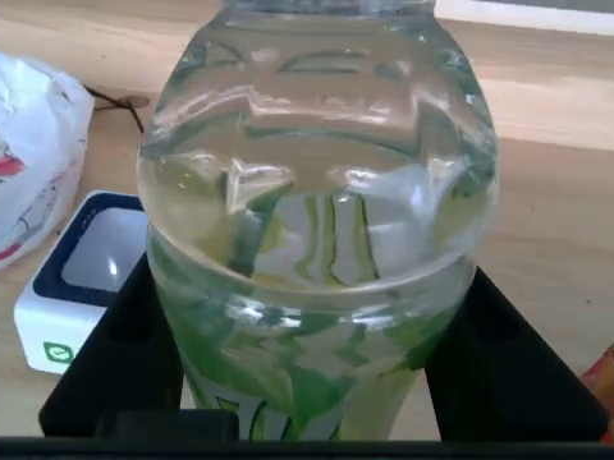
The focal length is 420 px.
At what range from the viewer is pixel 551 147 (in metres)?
0.59

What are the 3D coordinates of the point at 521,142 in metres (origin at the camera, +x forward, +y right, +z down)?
(0.589, 0.282, -0.117)

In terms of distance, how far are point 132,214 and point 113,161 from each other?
0.20m

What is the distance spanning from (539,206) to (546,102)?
0.17m

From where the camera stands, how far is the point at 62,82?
1.391ft

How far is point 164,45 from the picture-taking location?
557 mm

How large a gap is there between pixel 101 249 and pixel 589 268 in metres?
0.42

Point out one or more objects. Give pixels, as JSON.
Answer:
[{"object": "bottle", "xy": [315, 256]}]

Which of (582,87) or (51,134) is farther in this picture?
(582,87)

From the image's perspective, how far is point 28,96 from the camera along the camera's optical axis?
1.398 ft

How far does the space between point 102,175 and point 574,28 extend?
48.9 centimetres

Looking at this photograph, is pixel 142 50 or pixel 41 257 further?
pixel 142 50

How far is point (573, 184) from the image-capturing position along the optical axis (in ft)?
1.70

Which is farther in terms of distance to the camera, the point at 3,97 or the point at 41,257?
the point at 3,97

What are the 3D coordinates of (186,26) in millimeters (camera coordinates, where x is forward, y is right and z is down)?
(538, -160, -268)

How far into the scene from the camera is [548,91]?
554mm

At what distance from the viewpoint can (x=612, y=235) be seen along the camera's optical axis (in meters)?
0.45

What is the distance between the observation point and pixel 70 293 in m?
0.23
